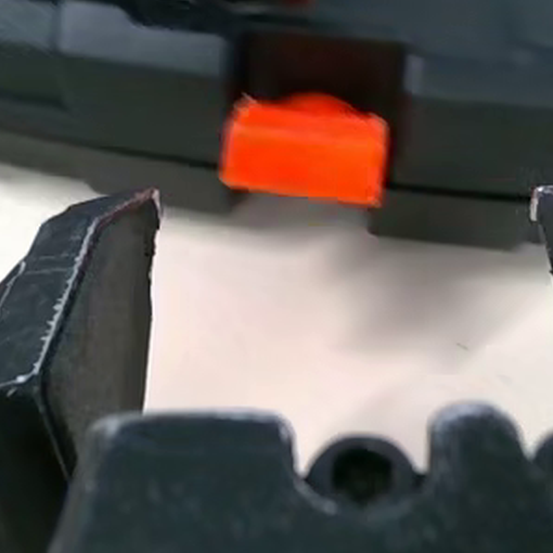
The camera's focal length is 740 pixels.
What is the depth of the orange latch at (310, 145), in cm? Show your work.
True size: about 3.3 cm
Edge pixels: (225, 134), (387, 156)
Size in pixels = sqrt((387 - 225)^2 + (156 - 134)^2) = 163 px
Depth = focal length * true size / size in pixels = 740 * 3.3 / 163 = 15.0 cm
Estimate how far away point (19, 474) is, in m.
0.062
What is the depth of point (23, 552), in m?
0.062
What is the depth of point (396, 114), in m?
0.157
